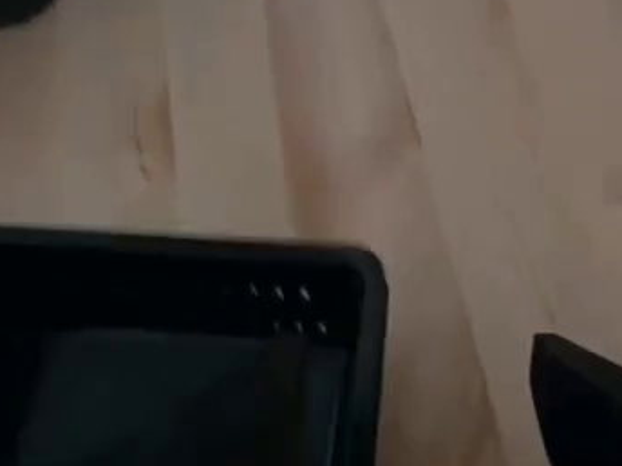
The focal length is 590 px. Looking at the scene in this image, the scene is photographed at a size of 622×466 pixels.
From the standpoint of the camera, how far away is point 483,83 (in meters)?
0.233

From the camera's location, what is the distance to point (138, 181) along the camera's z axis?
0.821 feet

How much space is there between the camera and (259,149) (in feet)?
0.798

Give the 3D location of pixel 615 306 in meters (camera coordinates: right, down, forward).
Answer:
(0.102, 0.024, 0.185)

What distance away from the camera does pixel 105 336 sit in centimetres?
19.9

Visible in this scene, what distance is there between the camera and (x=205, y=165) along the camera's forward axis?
0.246 meters

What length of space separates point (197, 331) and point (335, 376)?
0.047 metres

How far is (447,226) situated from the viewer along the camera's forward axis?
21.1cm

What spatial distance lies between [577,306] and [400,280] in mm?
61

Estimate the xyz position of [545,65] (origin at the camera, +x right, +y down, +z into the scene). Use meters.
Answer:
(0.095, -0.067, 0.230)

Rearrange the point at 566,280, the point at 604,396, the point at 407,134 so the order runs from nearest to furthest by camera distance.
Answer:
the point at 604,396, the point at 566,280, the point at 407,134

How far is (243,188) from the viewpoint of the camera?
0.779 ft

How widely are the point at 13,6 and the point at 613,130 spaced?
274 mm

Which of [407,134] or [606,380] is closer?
[606,380]

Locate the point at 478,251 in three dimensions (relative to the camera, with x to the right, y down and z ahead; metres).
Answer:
(0.060, 0.007, 0.204)

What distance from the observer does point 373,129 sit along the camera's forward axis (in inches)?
9.25

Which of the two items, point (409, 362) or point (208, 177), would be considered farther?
point (208, 177)

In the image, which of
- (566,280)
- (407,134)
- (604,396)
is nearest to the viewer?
(604,396)

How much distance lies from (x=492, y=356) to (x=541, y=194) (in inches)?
2.50

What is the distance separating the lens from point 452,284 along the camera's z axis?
0.201 meters

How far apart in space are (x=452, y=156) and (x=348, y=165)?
1.60 inches

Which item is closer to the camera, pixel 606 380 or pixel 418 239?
pixel 606 380

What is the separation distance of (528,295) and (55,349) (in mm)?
159
